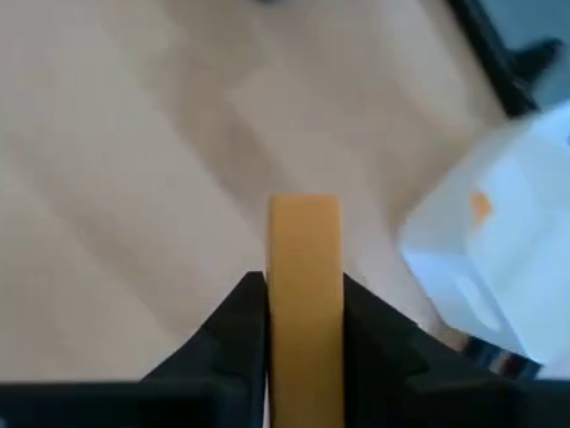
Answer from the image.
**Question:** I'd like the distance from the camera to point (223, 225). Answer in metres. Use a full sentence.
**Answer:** Point (223, 225) is at a depth of 0.300 metres.

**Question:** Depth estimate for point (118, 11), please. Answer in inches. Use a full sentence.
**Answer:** Point (118, 11) lies at roughly 10.6 inches from the camera.

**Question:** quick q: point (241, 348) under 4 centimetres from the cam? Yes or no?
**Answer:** no

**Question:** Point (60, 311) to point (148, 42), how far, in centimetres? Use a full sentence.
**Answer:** The segment joining point (60, 311) and point (148, 42) has a length of 18.6 centimetres.

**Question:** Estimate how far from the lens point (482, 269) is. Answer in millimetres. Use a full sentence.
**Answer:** Point (482, 269) lies at roughly 326 millimetres from the camera.

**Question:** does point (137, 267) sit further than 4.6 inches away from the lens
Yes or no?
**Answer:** yes

